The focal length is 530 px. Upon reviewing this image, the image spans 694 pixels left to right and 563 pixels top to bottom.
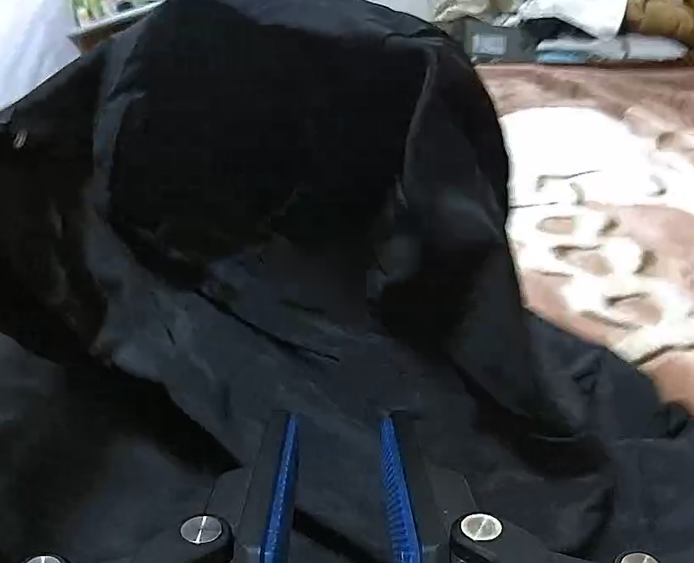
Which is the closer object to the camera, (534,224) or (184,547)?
(184,547)

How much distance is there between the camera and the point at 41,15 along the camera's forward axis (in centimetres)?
154.1

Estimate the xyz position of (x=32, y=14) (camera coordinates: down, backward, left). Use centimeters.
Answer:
(-99.6, -150.5, 114.9)

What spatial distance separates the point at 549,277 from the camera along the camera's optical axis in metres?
0.389

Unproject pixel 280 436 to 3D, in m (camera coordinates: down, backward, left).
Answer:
(0.031, -0.101, 0.013)

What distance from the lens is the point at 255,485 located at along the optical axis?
0.282ft

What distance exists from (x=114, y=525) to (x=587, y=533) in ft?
0.707

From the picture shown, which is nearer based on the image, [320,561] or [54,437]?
[320,561]

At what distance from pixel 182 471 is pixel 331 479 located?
0.090 metres

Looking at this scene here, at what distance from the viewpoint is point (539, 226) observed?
45.3 cm

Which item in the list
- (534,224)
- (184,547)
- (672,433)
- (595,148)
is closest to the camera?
(184,547)

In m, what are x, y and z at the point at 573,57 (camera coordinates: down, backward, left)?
(-0.599, -1.220, -0.603)

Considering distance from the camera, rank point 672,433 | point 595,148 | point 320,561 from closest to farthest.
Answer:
point 320,561, point 672,433, point 595,148

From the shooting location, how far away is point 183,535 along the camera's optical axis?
2.81 inches

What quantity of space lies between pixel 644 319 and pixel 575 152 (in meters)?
0.306

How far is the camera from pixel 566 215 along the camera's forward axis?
0.461 m

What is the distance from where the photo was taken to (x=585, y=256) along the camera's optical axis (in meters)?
0.401

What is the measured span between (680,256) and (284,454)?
1.360ft

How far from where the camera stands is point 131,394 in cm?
27.2

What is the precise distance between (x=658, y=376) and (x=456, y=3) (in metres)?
1.535

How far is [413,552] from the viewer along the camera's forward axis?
0.071 meters

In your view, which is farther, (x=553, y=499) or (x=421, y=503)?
(x=553, y=499)

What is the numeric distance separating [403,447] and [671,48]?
1.473 meters
